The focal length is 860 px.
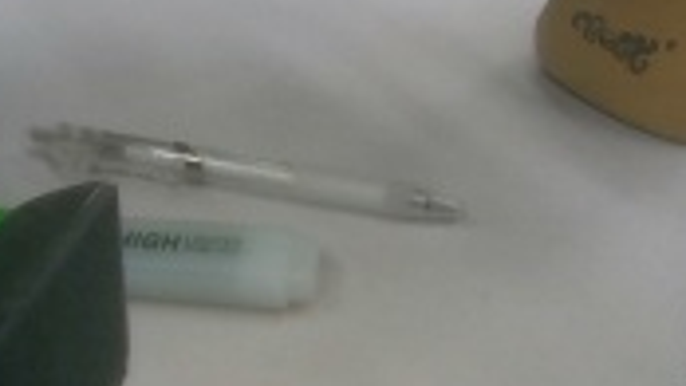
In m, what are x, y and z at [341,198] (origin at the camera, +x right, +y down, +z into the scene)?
(-0.001, 0.002, 0.270)

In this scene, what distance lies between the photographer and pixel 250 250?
239 millimetres

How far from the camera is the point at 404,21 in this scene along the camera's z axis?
35.8 centimetres

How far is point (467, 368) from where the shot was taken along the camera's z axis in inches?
8.97

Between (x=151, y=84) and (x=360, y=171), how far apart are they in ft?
0.300

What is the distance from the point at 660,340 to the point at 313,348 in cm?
9.5

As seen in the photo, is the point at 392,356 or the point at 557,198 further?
the point at 557,198

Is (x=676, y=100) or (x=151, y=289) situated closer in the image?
(x=151, y=289)

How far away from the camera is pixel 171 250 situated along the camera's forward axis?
238 millimetres

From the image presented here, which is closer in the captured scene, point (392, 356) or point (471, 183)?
point (392, 356)

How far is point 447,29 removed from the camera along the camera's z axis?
35.5 centimetres

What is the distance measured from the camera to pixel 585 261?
257mm

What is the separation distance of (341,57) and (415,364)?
5.90 inches

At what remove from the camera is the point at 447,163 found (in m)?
0.290

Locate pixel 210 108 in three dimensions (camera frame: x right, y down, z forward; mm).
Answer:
(-48, -31, 313)

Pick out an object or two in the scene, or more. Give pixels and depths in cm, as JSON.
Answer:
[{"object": "tan pouch-like holder", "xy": [680, 1], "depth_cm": 26.7}]

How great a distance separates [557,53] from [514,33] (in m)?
0.045

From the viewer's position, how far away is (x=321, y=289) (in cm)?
24.7
